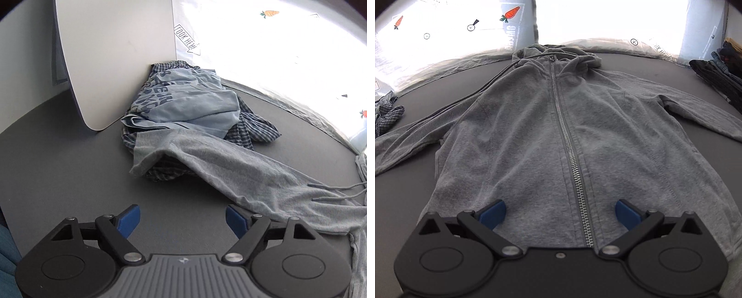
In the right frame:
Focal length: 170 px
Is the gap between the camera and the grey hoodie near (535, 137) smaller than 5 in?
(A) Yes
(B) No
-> (B)
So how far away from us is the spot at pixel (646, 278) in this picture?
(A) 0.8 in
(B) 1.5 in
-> (B)
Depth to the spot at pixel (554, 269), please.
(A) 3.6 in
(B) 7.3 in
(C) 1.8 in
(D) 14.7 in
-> (C)
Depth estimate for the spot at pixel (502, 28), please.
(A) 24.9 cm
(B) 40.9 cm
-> (B)
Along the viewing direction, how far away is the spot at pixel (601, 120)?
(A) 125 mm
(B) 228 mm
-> (B)
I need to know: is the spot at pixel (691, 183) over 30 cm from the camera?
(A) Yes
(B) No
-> (B)
